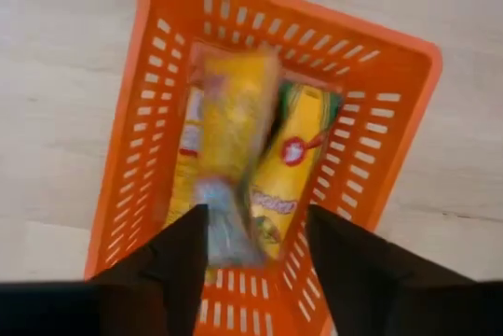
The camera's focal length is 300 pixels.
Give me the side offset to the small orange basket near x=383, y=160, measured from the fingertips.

5.1 centimeters right

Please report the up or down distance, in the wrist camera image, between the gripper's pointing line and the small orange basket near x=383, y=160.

1.5 centimeters up

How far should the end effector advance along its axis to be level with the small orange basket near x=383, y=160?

2.0 centimeters

